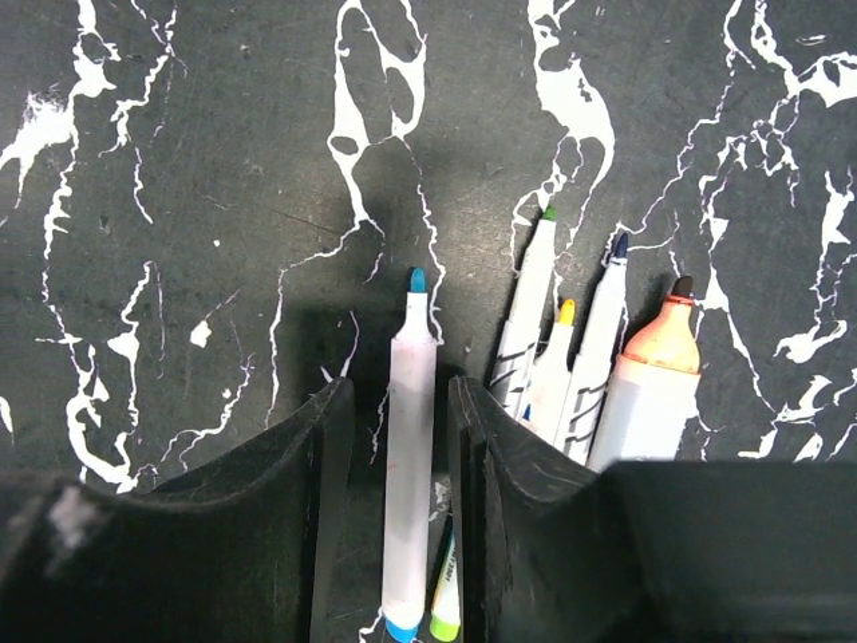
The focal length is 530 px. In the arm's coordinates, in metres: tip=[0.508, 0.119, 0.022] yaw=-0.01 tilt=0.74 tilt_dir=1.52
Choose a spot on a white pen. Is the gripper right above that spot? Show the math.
White pen: pixel (593, 362)
Where the gripper would land: (400, 385)
Gap right in the image ≈ 0.054 m
Gap up in the image ≈ 0.008 m
Image right, in the arm's axes = (cos(yaw), sin(yaw)) = (cos(-0.01), sin(-0.01)) = (1.000, -0.010)
Image up, in the arm's axes = (-sin(yaw), cos(yaw)) = (0.010, 1.000)
Move = gap right * image right + gap up * image up = 0.054 * (1.000, -0.010) + 0.008 * (0.010, 1.000) = (0.054, 0.007) m
Goal = tip + move = (0.508, 0.119) + (0.054, 0.007) = (0.562, 0.126) m
Length of the move = sqrt(0.054^2 + 0.007^2) = 0.054 m
Lined up (within 0.02 m)? 0.054 >= 0.02, so no
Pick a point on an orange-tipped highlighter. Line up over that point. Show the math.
Orange-tipped highlighter: pixel (652, 385)
Where the gripper would land: (400, 385)
Gap right in the image ≈ 0.070 m
Gap up in the image ≈ 0.002 m
Image right, in the arm's axes = (cos(yaw), sin(yaw)) = (cos(-0.01), sin(-0.01)) = (1.000, -0.010)
Image up, in the arm's axes = (-sin(yaw), cos(yaw)) = (0.010, 1.000)
Move = gap right * image right + gap up * image up = 0.070 * (1.000, -0.010) + 0.002 * (0.010, 1.000) = (0.070, 0.001) m
Goal = tip + move = (0.508, 0.119) + (0.070, 0.001) = (0.578, 0.120) m
Length of the move = sqrt(0.070^2 + 0.001^2) = 0.070 m
Lined up before the move (within 0.02 m)? 0.070 >= 0.02, so no
